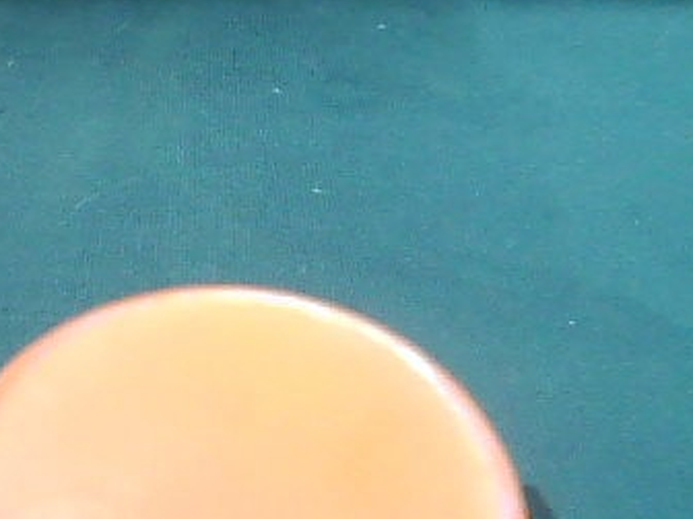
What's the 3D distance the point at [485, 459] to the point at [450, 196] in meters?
0.572
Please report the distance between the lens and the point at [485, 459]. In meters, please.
0.087
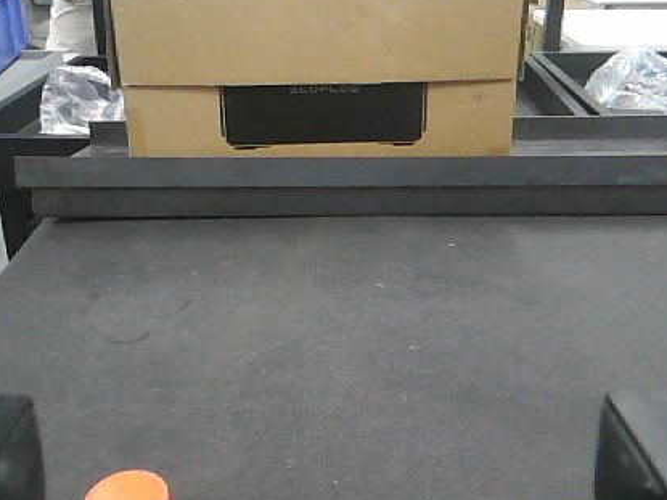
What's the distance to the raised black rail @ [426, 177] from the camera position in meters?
0.931
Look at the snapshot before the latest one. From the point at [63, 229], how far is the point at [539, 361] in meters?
0.279
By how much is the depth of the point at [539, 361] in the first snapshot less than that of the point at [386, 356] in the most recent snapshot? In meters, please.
0.145
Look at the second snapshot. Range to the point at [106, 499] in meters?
0.436
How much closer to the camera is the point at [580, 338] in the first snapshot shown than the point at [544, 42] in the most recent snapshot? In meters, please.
1.292
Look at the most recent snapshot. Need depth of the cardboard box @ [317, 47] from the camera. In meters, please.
0.883
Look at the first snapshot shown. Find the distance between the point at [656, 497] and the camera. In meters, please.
0.496
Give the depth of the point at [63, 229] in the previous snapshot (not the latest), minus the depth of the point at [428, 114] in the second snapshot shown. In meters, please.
-0.346
